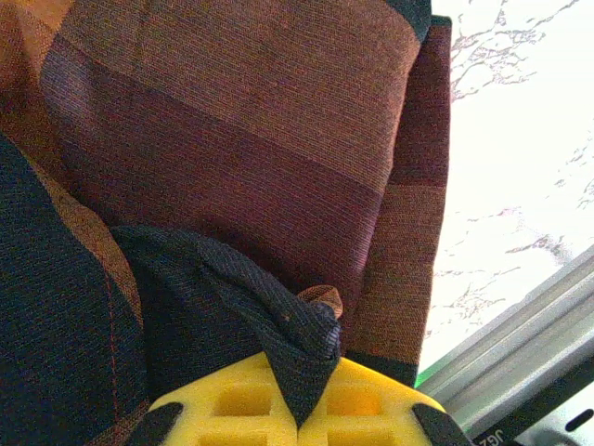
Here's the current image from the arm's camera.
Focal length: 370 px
* **depth of the spot at pixel (269, 346):** 69 mm.
* **the spot at pixel (164, 63) distance from viewpoint:** 96 mm.
* **measured distance the spot at pixel (497, 195) to the spot at pixel (490, 410):** 106 mm.
* **the spot at pixel (176, 349) distance from the spot at pixel (269, 346):** 36 mm.
* **camera-to-spot at pixel (497, 195) distance:** 153 mm.
* **the spot at pixel (526, 397) camera depth:** 177 mm.
* **estimated depth of the spot at pixel (353, 149):** 96 mm.
